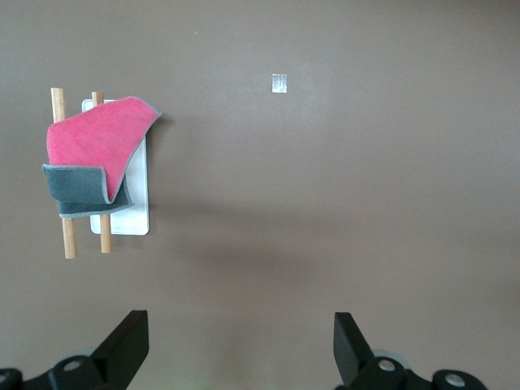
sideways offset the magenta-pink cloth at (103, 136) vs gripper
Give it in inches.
left 8.6 inches

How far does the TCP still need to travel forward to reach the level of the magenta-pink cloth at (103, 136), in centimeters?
29.9 centimeters

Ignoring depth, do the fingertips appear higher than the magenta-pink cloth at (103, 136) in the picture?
no

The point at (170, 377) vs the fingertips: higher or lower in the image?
lower

